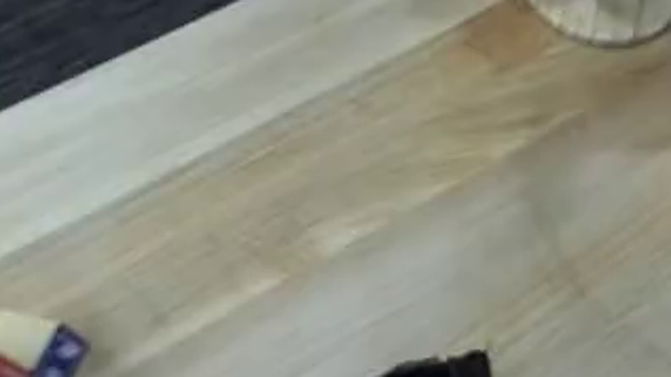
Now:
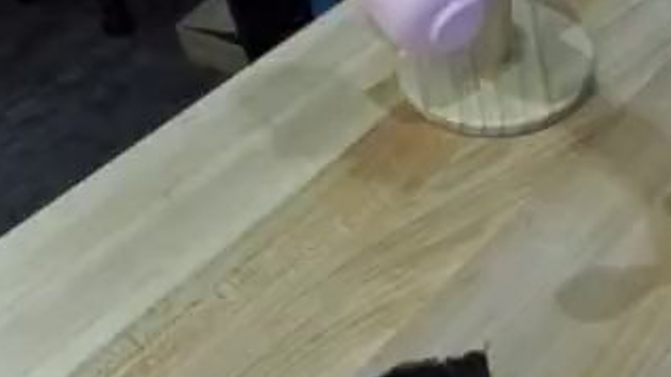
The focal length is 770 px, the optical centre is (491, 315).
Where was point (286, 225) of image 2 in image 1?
[401, 73]
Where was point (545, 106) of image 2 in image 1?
[631, 29]
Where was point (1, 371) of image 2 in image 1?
[177, 127]
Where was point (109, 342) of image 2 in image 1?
[254, 127]
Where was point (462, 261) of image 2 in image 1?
[523, 142]
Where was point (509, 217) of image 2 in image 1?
[570, 116]
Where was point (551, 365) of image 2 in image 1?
[559, 240]
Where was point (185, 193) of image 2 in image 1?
[332, 23]
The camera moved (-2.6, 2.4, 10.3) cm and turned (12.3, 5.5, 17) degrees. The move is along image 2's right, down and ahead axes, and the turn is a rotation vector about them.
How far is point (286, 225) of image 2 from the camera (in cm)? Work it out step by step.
Match in image 1: (401, 73)
Lens distortion: small
Without the rotation = (401, 73) rotated by (-12.3, -5.5, -17) degrees = (289, 287)
Disparity in y = 287 - 225 = 62 px
Pixels from centre = 287 - 315 = -28 px
Depth = (focal length · move down - pixels from centre · move ahead) / disparity = (770 · 2.4 - (-28) · 10.3) / 62 = (1848 - (-288.4)) / 62 = 2136.4 / 62 = 34.5 cm
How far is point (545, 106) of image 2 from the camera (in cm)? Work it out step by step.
Match in image 1: (631, 29)
Lens distortion: small
Without the rotation = (631, 29) rotated by (-12.3, -5.5, -17) degrees = (491, 190)
Disparity in y = 190 - 106 = 84 px
Pixels from centre = 190 - 315 = -125 px
Depth = (focal length · move down - pixels from centre · move ahead) / disparity = (770 · 2.4 - (-125) · 10.3) / 84 = (1848 - (-1287.5)) / 84 = 3135.5 / 84 = 37.3 cm
